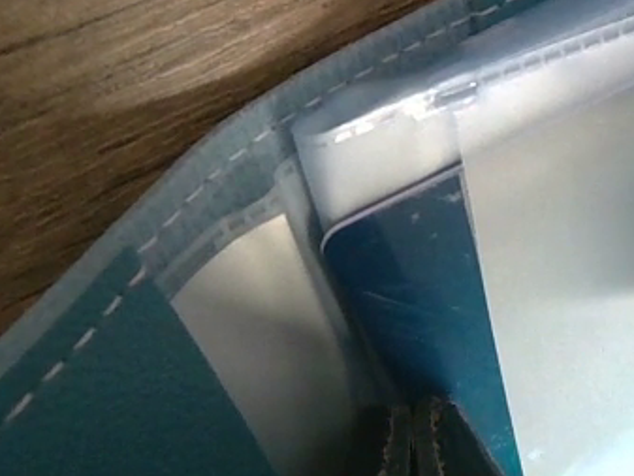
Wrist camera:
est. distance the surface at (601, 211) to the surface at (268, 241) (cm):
4
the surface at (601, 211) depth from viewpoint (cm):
8
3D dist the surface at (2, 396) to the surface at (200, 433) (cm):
2
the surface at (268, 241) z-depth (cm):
7
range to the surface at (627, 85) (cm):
7
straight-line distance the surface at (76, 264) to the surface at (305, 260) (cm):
2
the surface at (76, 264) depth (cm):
7
